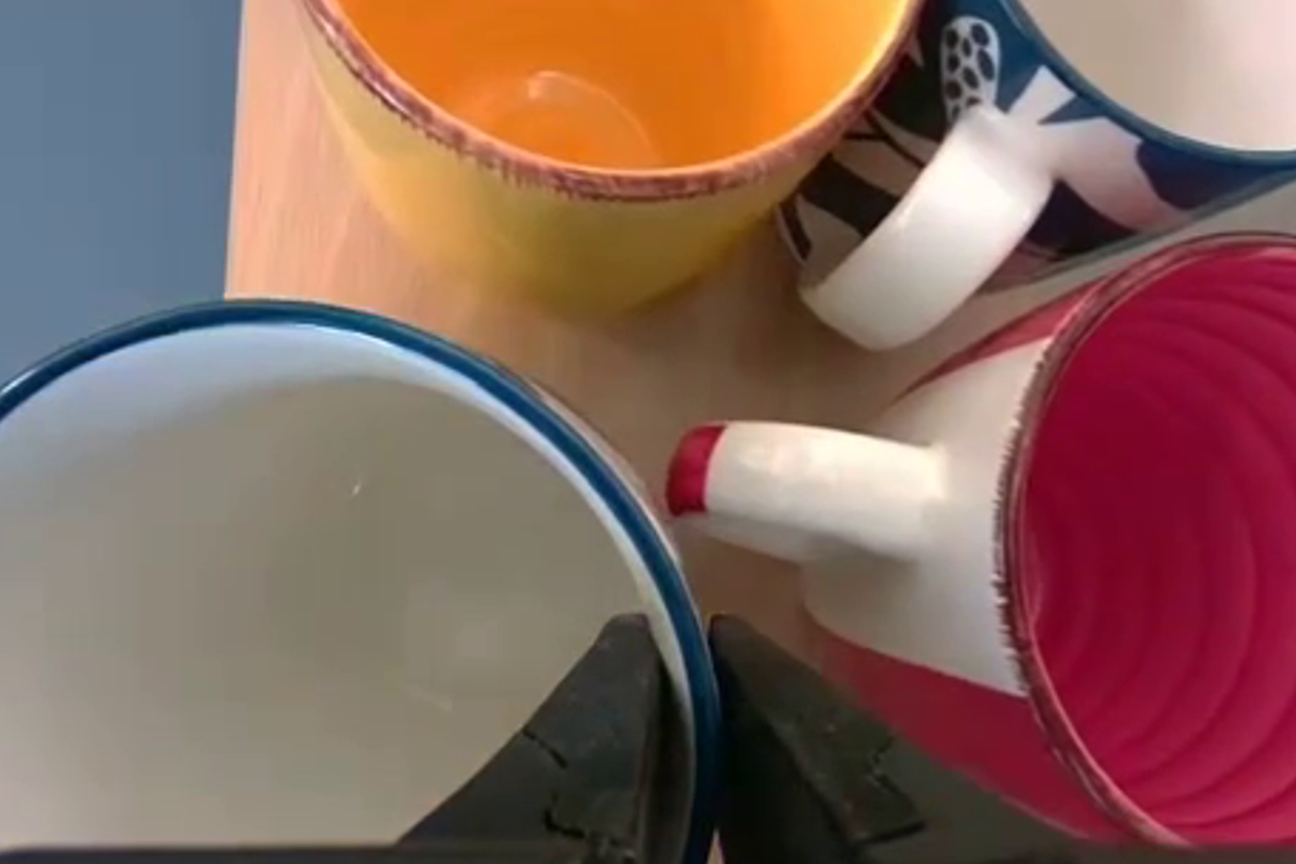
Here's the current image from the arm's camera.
**Question:** If I'm looking through this camera, how far away is the handle seen at (925, 260)? A rough figure will do.
**Answer:** That's 14 cm.

**Question:** What's the straight distance from the orange mug seen at (584, 115) over to the blue-patterned white mug seen at (1104, 103)? A rough figure will do.
**Answer:** ~12 cm

**Question:** Report the point-to-point distance between the handle seen at (925, 260) and the white corner mug seen at (277, 544). A rough figure will do.
**Answer:** About 10 cm, straight-line.

**Question:** how big is the handle seen at (925, 260) lengthwise
A rough figure will do.
**Answer:** Looks like 4 cm.

**Question:** Compare the depth of the orange mug seen at (584, 115) and the white corner mug seen at (277, 544). Which is farther?
**Answer:** The more distant is the orange mug.

